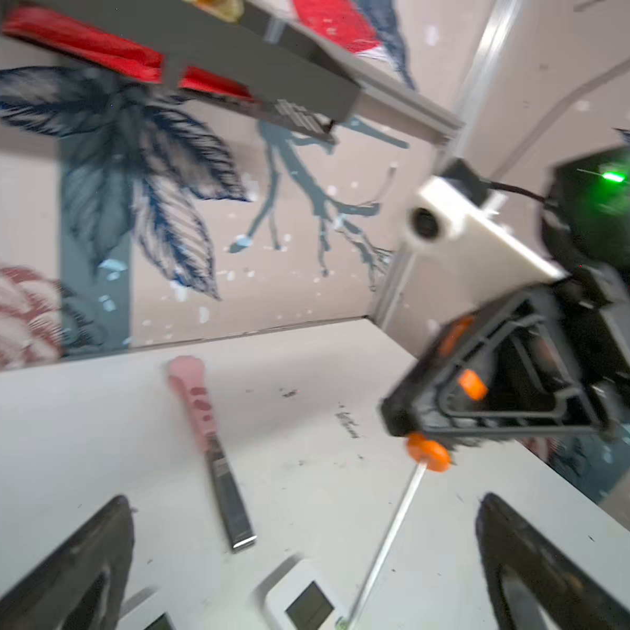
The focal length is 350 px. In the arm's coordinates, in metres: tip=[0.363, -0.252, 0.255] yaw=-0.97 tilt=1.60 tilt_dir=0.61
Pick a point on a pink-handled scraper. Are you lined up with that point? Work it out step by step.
Pink-handled scraper: at (204, 426)
Going straight down, the gripper lands: below the image
Offset right in the image ≈ -0.043 m
Offset up in the image ≈ 0.239 m
Image right, in the arm's axes = (cos(yaw), sin(yaw)) = (cos(-0.97), sin(-0.97)) = (0.565, -0.825)
Image up, in the arm's axes = (-sin(yaw), cos(yaw)) = (0.825, 0.565)
Move = offset right · image right + offset up · image up = -0.043 · (0.565, -0.825) + 0.239 · (0.825, 0.565) = (0.173, 0.171) m
Target = tip + move = (0.363, -0.252) + (0.173, 0.171) = (0.536, -0.081) m
Distance to move = √(0.173² + 0.171²) = 0.243 m
Lined up (within 0.02 m)? 0.243 ≥ 0.02, so no
